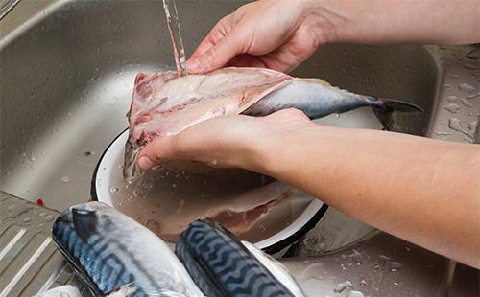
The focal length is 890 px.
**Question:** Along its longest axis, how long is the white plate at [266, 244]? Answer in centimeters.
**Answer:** Around 21.0 centimetres long.

